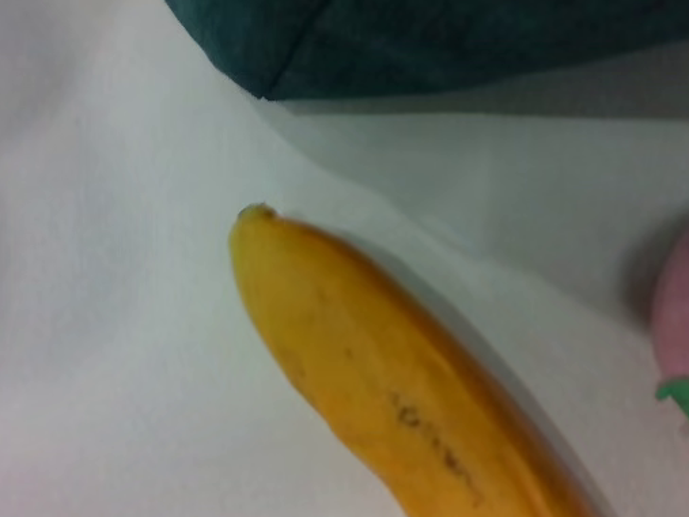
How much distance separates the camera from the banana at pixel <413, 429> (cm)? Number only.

17.3

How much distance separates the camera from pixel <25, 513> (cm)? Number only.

22.1

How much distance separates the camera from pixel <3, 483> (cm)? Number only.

22.4

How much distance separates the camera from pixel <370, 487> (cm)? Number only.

21.1

